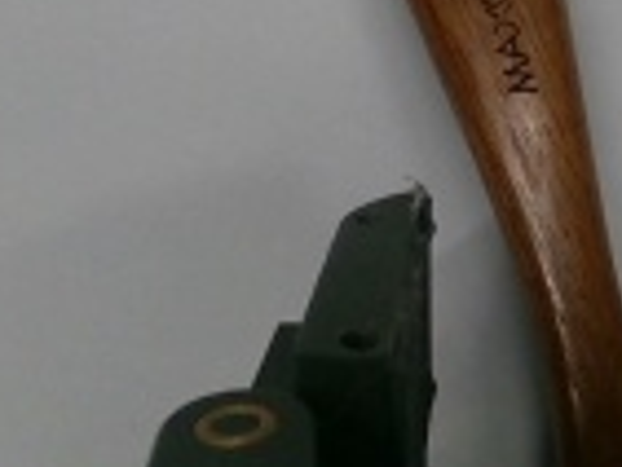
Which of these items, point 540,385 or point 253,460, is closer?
point 253,460

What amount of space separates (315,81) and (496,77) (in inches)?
1.03

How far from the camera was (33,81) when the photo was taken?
136 millimetres

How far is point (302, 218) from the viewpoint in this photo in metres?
0.128

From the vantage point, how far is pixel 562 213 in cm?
11.3

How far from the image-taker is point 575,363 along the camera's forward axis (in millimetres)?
110

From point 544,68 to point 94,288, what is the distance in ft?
0.212

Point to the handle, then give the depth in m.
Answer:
(509, 19), 0.116 m

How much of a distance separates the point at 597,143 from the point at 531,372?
0.104 feet

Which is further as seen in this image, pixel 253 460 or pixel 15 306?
pixel 15 306

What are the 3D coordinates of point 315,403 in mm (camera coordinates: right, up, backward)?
(1, -12, -71)

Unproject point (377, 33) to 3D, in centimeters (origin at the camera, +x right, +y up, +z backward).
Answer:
(0.9, 2.7, -13.0)

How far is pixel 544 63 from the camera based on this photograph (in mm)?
115

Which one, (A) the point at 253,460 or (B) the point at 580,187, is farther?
(B) the point at 580,187

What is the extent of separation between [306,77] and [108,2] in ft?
0.097

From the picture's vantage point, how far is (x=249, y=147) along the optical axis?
0.130 meters

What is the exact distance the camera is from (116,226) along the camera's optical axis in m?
0.131

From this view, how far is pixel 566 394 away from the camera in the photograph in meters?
0.111
